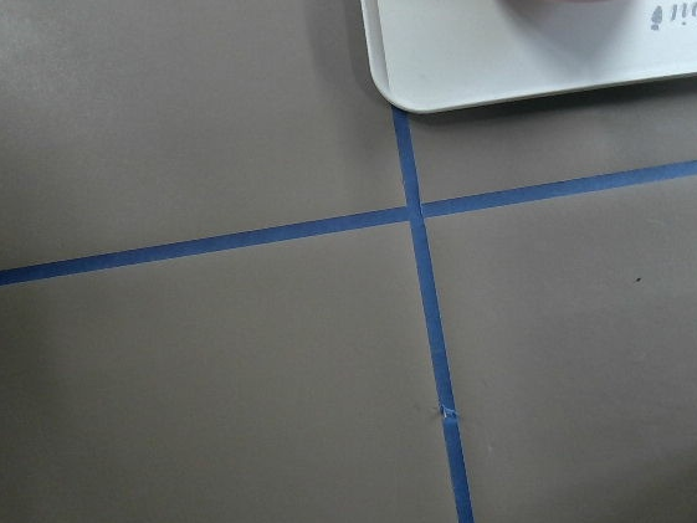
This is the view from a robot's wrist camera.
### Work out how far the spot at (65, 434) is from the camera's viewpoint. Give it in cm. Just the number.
38.4

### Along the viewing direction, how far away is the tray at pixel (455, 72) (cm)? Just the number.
38.0

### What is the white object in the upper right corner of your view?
It's a white tray with a raised rim, only partly in view.

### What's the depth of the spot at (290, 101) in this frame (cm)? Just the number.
38.9

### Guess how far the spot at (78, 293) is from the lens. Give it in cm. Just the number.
38.8

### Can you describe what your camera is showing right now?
I'm looking down at a plain grey-brown surface with two strips of blue tape crossing each other. Part of a white tray with a rounded corner comes in at the top right, and a bit of something pinkish shows above it at the edge of the picture. There's also a small dark speck on the surface over on the right.

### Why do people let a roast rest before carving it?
Resting lets the juices settle back into the meat, so less runs out when it's cut.

